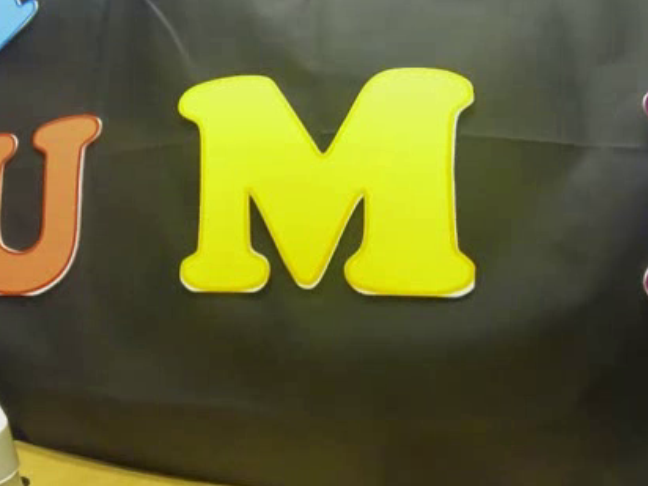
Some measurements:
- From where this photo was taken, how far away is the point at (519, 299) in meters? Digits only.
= 0.539
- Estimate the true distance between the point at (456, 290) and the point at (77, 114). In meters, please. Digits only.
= 0.578
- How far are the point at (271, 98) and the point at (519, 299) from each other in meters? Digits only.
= 0.394
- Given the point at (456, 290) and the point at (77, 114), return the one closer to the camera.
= point at (456, 290)
